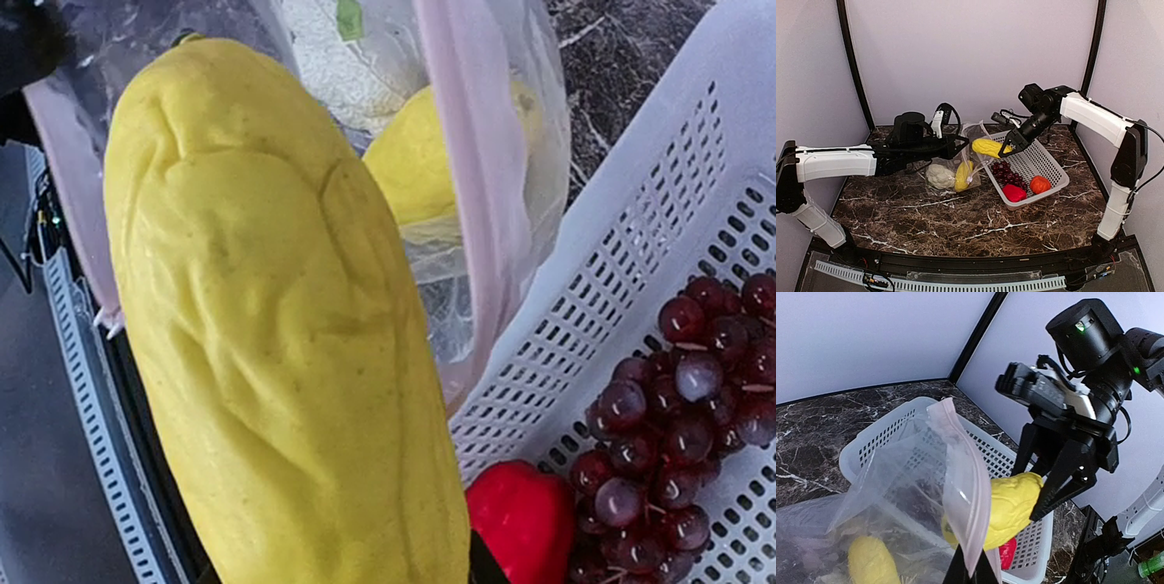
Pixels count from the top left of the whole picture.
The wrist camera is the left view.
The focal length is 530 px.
Q: Is point (510, 443) in front of the red pepper at pixel (523, 524), as seen from the camera?
A: no
Q: farther from camera: point (753, 47) than point (0, 434)?
A: no
Q: In this image, which is closer: point (760, 188) or point (293, 447)? Reply in plain English.
A: Out of point (760, 188) and point (293, 447), closest to the camera is point (293, 447).
Q: Depth reading at point (411, 493) in millimeters? Reply in plain English.
A: As far as I can tell, point (411, 493) is 68mm from the camera.
Q: How far is point (467, 569) from where the picture was taken in millimeters? Reply in plain English.
A: Measured from the camera, point (467, 569) is 72mm away.
Q: How far does point (760, 188) sit from the red pepper at pixel (523, 524) in millimeters? Reply in plain English.
A: Taking depth into account, the red pepper at pixel (523, 524) and point (760, 188) are 203mm apart.
